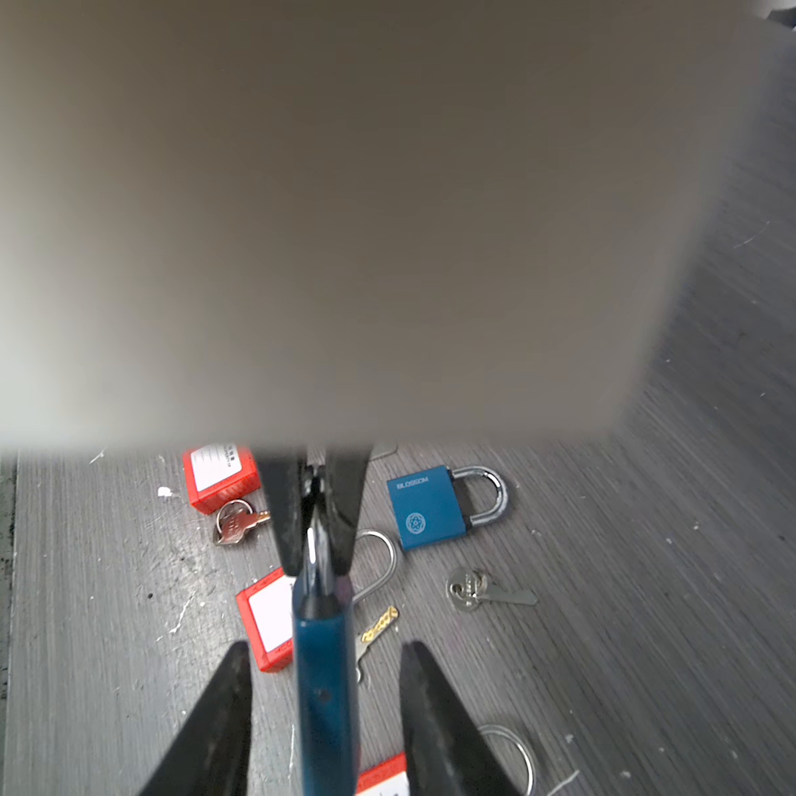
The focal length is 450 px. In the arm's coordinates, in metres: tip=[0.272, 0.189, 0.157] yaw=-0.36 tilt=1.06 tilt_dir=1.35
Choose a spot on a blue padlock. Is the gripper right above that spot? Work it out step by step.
Blue padlock: pixel (322, 655)
Going straight down, the gripper lands at: (332, 658)
Gap right in the image ≈ -0.002 m
Gap up in the image ≈ 0.000 m
Image right, in the arm's axes = (cos(yaw), sin(yaw)) = (cos(-0.36), sin(-0.36)) = (0.936, -0.352)
Image up, in the arm's axes = (-sin(yaw), cos(yaw)) = (0.352, 0.936)
Move = gap right × image right + gap up × image up = -0.002 × (0.936, -0.352) + 0.000 × (0.352, 0.936) = (-0.002, 0.001) m
Goal = tip + move = (0.272, 0.189) + (-0.002, 0.001) = (0.270, 0.190) m
Distance to move = √((-0.002)² + 0.001²) = 0.002 m
Lined up (within 0.02 m)? 0.002 < 0.02, so yes
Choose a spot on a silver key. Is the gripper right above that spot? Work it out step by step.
Silver key: pixel (488, 592)
Going straight down, the gripper lands at: (332, 658)
Gap right in the image ≈ 0.048 m
Gap up in the image ≈ 0.036 m
Image right, in the arm's axes = (cos(yaw), sin(yaw)) = (cos(-0.36), sin(-0.36)) = (0.936, -0.352)
Image up, in the arm's axes = (-sin(yaw), cos(yaw)) = (0.352, 0.936)
Move = gap right × image right + gap up × image up = 0.048 × (0.936, -0.352) + 0.036 × (0.352, 0.936) = (0.058, 0.017) m
Goal = tip + move = (0.272, 0.189) + (0.058, 0.017) = (0.330, 0.206) m
Distance to move = √(0.058² + 0.017²) = 0.060 m
Lined up (within 0.02 m)? 0.060 ≥ 0.02, so no
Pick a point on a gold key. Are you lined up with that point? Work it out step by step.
Gold key: pixel (379, 627)
Going straight down, the gripper lands at: (332, 658)
Gap right in the image ≈ -0.008 m, after correcting for the viewing angle (in raw pixels, the point is right of the landing spot)
Gap up in the image ≈ 0.024 m
Image right, in the arm's axes = (cos(yaw), sin(yaw)) = (cos(-0.36), sin(-0.36)) = (0.936, -0.352)
Image up, in the arm's axes = (-sin(yaw), cos(yaw)) = (0.352, 0.936)
Move = gap right × image right + gap up × image up = -0.008 × (0.936, -0.352) + 0.024 × (0.352, 0.936) = (0.001, 0.025) m
Goal = tip + move = (0.272, 0.189) + (0.001, 0.025) = (0.273, 0.214) m
Distance to move = √(0.001² + 0.025²) = 0.025 m
Lined up (within 0.02 m)? 0.025 ≥ 0.02, so no
